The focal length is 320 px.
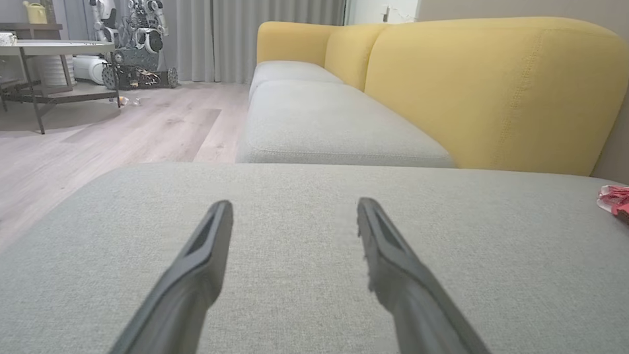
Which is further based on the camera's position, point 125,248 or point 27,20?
point 27,20

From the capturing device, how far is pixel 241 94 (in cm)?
317.4

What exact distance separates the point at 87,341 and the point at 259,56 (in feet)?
9.72

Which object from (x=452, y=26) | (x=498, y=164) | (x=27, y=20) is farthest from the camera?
(x=27, y=20)

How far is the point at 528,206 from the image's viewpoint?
19.51 inches

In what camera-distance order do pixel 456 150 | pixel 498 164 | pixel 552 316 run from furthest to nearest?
pixel 456 150 → pixel 498 164 → pixel 552 316

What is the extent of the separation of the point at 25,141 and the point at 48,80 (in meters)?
1.59

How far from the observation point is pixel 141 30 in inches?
119.43

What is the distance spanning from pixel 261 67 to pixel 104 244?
7.318 feet

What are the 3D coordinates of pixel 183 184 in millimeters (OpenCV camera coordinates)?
(-199, 11, 478)

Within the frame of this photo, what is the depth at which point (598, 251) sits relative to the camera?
404 mm

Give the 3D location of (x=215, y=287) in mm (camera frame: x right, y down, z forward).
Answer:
(-25, 29, 81)

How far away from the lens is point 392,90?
4.641ft

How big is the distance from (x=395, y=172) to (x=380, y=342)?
14.40 inches

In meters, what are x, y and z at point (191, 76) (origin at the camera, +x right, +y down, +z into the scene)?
(-1.426, -1.169, 3.659)

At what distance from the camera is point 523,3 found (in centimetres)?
113.7

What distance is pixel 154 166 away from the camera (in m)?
0.56

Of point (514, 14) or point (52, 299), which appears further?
point (514, 14)

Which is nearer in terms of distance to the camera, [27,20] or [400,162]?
[400,162]

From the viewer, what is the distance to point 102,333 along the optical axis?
0.24 m

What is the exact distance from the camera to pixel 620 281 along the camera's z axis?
1.184 ft

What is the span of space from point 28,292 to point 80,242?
0.07 metres

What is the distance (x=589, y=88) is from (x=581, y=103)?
0.117 feet
